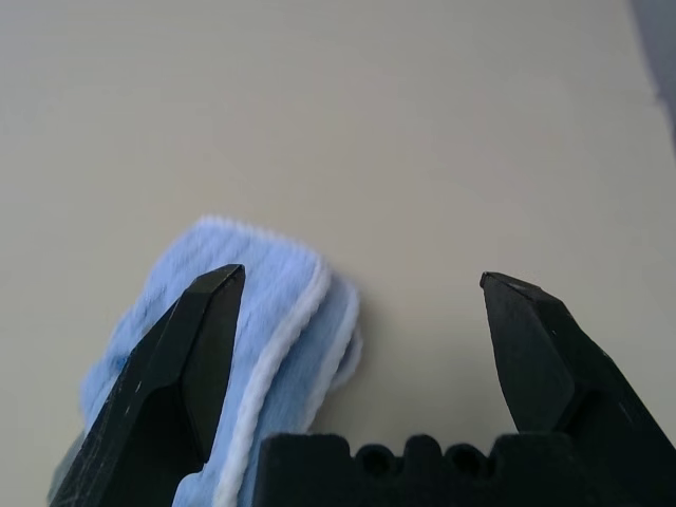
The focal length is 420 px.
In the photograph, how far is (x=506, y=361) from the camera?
0.350 ft

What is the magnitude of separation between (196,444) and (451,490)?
0.180 feet

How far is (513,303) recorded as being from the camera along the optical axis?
105 mm

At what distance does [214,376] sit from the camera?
9.9 cm

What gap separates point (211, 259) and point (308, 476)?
18.3 cm

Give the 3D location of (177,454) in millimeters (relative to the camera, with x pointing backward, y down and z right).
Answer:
(-83, 41, -31)

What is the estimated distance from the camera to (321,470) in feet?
0.198

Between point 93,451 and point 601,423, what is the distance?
0.291 feet

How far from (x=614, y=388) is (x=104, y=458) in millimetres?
88

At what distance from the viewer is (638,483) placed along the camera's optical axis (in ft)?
0.222

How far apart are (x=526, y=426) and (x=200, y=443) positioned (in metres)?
0.073

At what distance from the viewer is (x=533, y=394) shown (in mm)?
92

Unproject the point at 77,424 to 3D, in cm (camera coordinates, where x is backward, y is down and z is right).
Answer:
(-22.5, 9.4, -13.9)

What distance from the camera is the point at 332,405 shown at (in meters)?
0.240

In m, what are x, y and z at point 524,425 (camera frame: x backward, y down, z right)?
(-0.095, 0.040, 0.044)

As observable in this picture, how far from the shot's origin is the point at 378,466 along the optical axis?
0.216 ft

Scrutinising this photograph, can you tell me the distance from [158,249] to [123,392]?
0.727 feet

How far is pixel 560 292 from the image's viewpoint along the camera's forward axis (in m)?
0.272
